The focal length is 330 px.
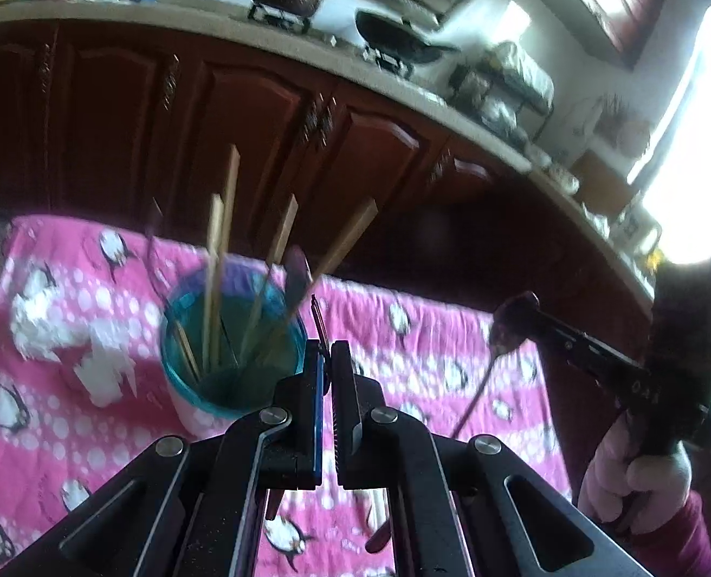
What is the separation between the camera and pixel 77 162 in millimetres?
684

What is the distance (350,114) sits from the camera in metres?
0.84

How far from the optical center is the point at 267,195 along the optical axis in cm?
97.7

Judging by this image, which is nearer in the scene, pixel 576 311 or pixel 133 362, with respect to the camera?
pixel 133 362

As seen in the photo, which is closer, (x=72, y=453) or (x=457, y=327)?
(x=72, y=453)

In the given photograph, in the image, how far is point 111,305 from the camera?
0.946ft

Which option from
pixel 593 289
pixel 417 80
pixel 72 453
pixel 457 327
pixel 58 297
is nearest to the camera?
pixel 72 453

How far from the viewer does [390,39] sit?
0.84 meters

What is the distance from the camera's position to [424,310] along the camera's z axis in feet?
1.64

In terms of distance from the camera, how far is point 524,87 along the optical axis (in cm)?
118.1

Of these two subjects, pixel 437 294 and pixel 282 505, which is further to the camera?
pixel 437 294

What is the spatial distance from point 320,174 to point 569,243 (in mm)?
843

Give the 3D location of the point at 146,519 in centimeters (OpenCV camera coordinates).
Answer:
(-3.7, 4.5, 4.2)

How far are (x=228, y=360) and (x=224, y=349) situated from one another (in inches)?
0.43

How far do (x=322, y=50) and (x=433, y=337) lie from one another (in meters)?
0.71

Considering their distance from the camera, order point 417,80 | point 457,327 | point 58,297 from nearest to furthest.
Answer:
point 58,297
point 457,327
point 417,80

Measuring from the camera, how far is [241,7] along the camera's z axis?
2.878ft

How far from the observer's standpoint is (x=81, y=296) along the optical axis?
267mm

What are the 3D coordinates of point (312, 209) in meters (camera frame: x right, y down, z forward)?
(-0.138, -0.257, 1.053)

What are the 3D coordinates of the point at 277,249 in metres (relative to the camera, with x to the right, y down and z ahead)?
(-0.063, -0.032, 0.265)

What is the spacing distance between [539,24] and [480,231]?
46.60 inches

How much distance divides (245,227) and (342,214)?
0.33 meters

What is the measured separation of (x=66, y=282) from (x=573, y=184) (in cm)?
161.5
